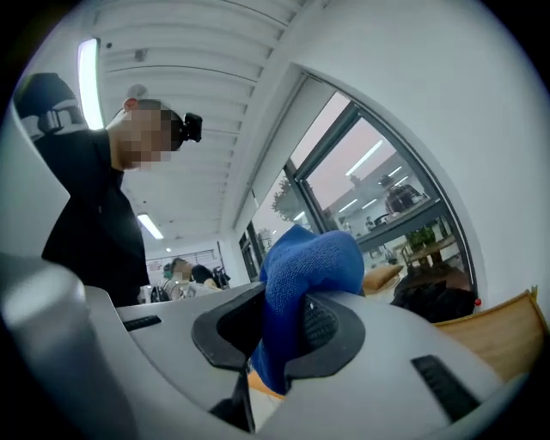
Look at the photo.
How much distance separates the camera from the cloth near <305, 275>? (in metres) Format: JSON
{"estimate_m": 0.08}
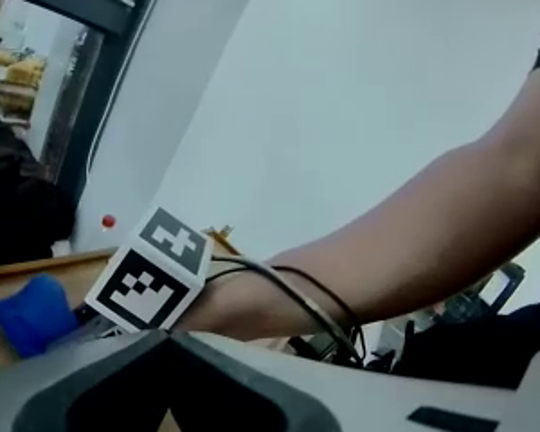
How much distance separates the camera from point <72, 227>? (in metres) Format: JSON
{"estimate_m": 0.63}
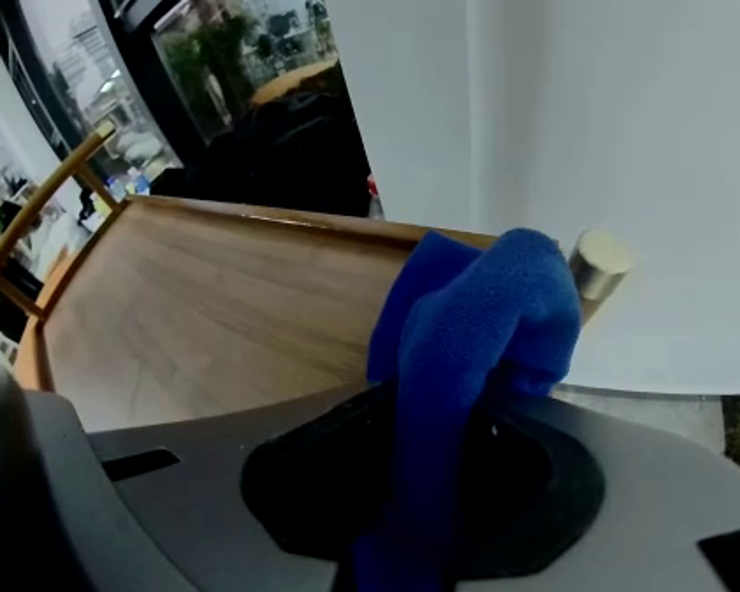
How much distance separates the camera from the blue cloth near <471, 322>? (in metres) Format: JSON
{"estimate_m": 0.08}
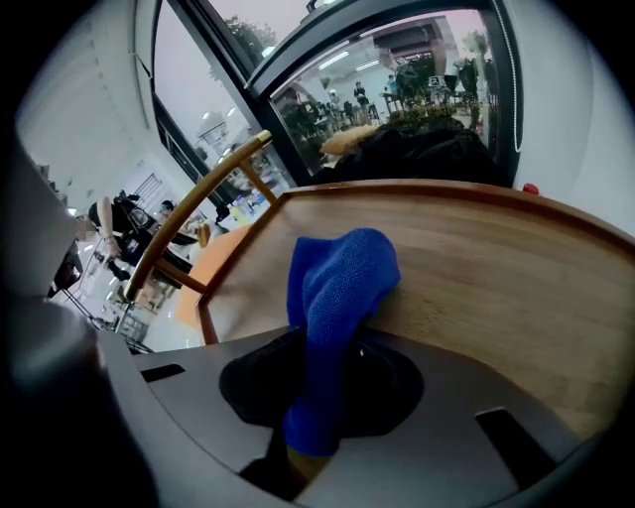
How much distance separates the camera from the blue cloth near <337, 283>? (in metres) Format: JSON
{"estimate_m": 0.09}
